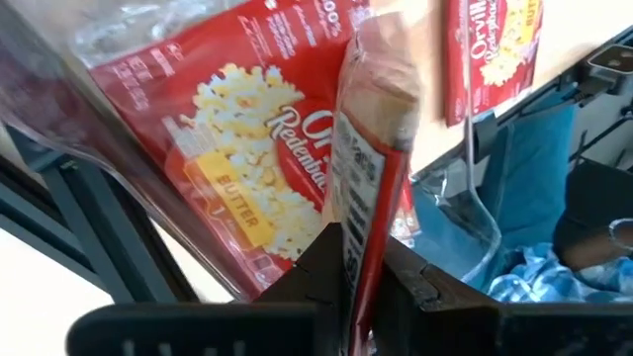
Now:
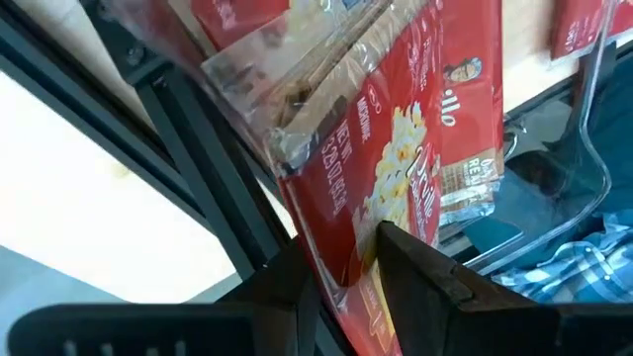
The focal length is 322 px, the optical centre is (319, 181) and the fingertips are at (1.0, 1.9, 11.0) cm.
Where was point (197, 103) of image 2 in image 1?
[106, 184]
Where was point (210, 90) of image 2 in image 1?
[118, 176]
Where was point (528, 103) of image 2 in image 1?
[436, 161]
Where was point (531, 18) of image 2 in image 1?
[426, 94]
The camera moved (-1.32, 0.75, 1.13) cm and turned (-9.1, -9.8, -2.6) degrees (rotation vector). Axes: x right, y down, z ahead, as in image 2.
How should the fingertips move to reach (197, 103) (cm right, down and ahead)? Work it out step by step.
Same point in image 1: (106, 184)
Lens distortion: small
Corrected for the turn = (106, 184) rotated by (9.1, 9.8, 2.6) degrees = (177, 127)
Disparity in y = 127 - 103 = 24 px
Pixels from centre = 127 - 181 = -54 px
Depth = (focal length · move down - pixels from centre · move ahead) / disparity = (322 · 0.75 - (-54) · 1.13) / 24 = (241.5 - (-61.02)) / 24 = 302.52 / 24 = 12.6 cm
Right of the camera = (x - centre x) · depth / focal length = (197 - 319) · 12.6 / 322 = -4.8 cm
Down from the camera = (y - centre y) · depth / focal length = (103 - 181) · 12.6 / 322 = -3.1 cm
Offset = (right, down, depth) - fingertips = (-4.8, -3.1, 12.6) - (1.0, 1.9, 11.0) = (-5.8, -5.0, 1.6) cm
Between the fingers? no
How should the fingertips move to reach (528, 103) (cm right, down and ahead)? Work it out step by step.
Same point in image 1: (436, 161)
Lens distortion: small, but the shift is too small to rely on once the turn is undone
Depth ≈ 28.6 cm
Right of the camera ≈ 18.9 cm
Down from the camera ≈ -7.0 cm
Offset = (right, down, depth) - fingertips = (18.9, -7.0, 28.6) - (1.0, 1.9, 11.0) = (17.9, -8.9, 17.6) cm
Between the fingers? no
